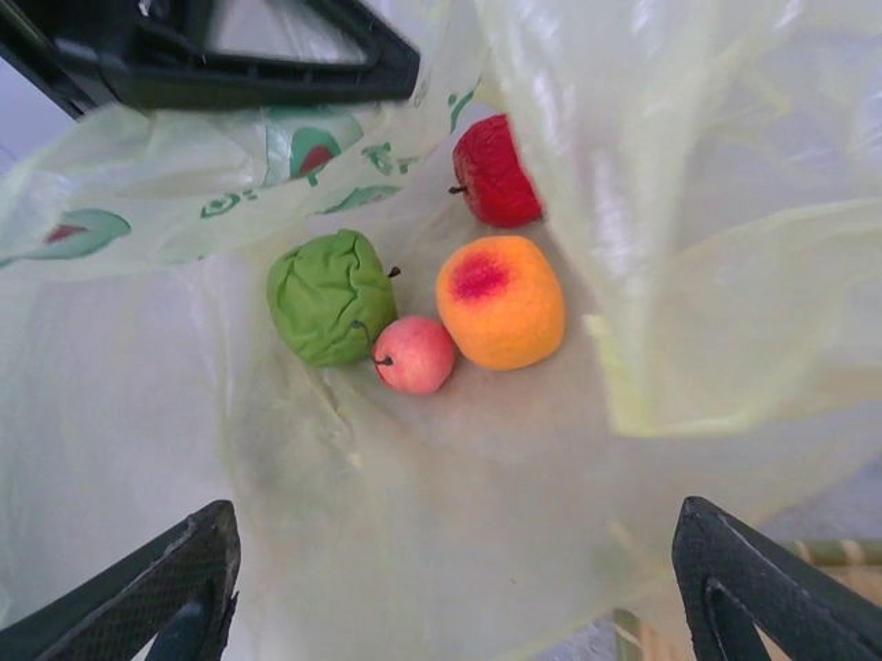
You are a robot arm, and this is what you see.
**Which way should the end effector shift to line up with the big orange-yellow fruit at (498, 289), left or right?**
right

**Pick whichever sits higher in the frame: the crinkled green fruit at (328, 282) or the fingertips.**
The crinkled green fruit at (328, 282).

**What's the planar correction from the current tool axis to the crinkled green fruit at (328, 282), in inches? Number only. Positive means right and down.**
-2.5, 0.9

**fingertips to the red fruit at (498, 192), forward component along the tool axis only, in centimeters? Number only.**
24.5

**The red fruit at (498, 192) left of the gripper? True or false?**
False.

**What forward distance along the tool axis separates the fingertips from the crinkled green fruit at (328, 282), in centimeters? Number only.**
18.1

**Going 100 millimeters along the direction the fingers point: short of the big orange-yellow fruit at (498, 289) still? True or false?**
True.

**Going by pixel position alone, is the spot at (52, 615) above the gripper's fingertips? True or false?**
False.

